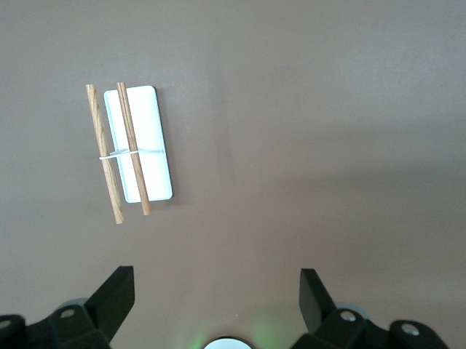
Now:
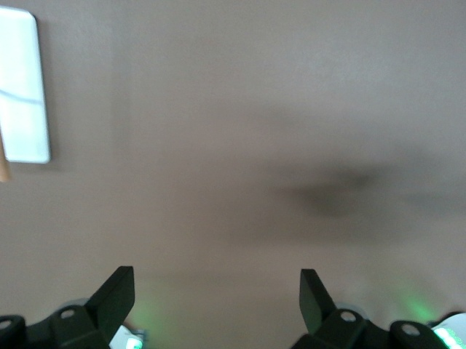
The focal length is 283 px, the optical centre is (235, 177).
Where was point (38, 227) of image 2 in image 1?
[169, 255]
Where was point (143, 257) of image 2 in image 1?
[257, 274]
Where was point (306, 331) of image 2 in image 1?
on the gripper
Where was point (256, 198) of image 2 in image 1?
[357, 203]
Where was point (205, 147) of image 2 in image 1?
[299, 162]
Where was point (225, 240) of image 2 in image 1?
[333, 249]
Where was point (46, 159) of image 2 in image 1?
[170, 195]
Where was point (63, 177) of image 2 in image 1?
[184, 208]
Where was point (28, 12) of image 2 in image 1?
[150, 86]
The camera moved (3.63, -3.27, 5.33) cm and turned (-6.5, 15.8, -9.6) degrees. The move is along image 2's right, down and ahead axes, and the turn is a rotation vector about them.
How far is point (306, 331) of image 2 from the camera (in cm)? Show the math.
Same point in image 1: it moves with the camera, so can't triangulate
Depth ≈ 79.1 cm
